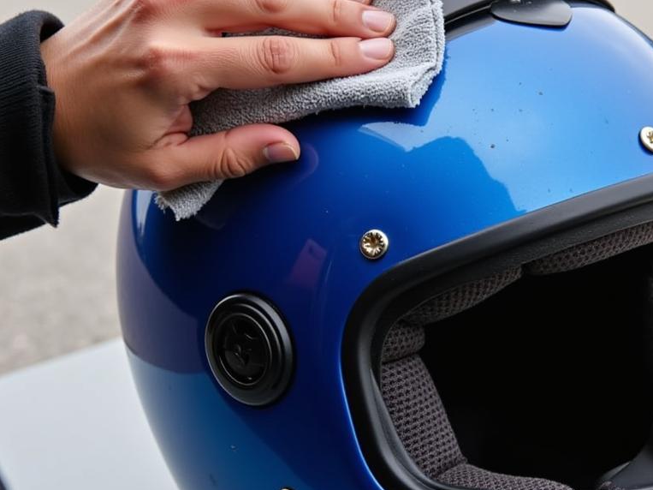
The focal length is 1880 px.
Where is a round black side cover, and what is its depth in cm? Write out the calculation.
Position in the image: (249, 349)
Edges: (233, 295), (266, 403)
Size in pixels = sqrt((266 - 233)**2 + (403 - 295)**2) = 113 px
True size ~ 4.2 cm
Depth = focal length * true size / size in pixels = 1880 * 4.2 / 113 = 69.9 cm
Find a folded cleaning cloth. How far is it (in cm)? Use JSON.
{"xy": [376, 86], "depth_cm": 67.6}
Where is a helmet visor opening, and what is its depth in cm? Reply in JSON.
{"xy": [566, 363], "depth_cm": 87.2}
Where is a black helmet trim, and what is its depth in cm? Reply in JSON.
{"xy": [539, 246], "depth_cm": 67.3}
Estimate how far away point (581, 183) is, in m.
0.676
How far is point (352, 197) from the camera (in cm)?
68.0
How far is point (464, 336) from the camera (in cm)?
89.6
